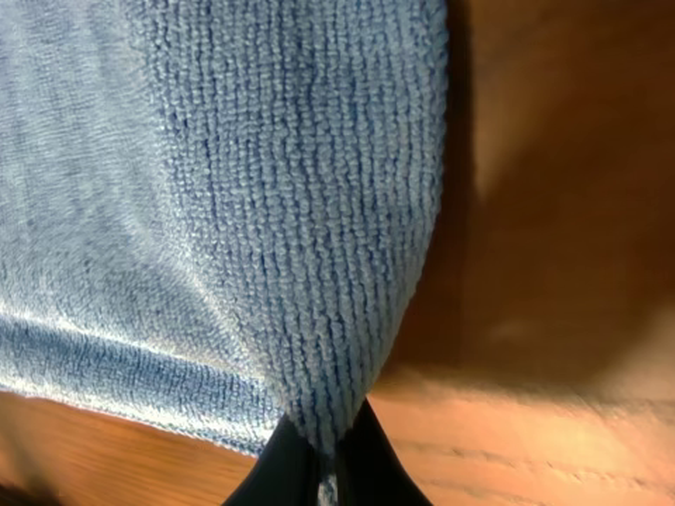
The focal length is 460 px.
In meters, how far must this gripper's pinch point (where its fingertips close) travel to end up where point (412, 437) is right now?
0.025

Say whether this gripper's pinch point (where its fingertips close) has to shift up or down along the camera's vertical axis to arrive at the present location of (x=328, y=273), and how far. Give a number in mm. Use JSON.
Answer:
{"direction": "up", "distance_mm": 31}

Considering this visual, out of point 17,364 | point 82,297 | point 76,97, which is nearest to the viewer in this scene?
point 76,97

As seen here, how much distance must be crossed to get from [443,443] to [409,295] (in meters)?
0.041

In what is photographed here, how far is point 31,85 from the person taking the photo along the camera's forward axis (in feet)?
0.384

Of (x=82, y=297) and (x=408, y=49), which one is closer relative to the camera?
(x=408, y=49)

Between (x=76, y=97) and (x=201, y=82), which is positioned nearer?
(x=201, y=82)

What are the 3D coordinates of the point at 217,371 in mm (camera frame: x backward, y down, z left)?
(-123, 32, 33)

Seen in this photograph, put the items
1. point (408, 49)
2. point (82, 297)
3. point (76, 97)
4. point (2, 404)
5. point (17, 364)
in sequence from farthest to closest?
1. point (2, 404)
2. point (17, 364)
3. point (82, 297)
4. point (76, 97)
5. point (408, 49)

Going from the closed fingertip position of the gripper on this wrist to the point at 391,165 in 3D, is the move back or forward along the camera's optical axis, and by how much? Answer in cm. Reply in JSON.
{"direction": "back", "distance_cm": 2.0}

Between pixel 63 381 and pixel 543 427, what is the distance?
15.9 centimetres

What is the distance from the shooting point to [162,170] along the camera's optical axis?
97 millimetres

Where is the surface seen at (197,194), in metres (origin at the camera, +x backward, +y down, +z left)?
(-0.091, -0.012, 0.028)

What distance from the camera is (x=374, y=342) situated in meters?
0.082

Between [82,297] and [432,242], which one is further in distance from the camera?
[82,297]

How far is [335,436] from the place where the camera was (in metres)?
0.075

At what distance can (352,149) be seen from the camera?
0.075m

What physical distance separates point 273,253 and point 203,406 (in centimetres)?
6.6

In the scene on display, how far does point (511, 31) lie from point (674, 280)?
42mm

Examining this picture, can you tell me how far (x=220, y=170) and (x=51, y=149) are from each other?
0.070 m

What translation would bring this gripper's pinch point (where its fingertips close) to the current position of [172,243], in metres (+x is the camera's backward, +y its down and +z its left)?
(-0.012, -0.037, 0.036)

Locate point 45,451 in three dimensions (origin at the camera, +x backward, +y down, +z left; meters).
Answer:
(-0.286, 0.128, 0.188)

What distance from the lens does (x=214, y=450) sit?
162 millimetres

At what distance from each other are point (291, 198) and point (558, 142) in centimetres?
4.3

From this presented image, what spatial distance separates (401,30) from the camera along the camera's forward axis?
67 millimetres

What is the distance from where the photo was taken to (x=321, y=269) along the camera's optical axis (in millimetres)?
81

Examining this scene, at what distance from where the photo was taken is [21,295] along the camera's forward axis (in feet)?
0.489
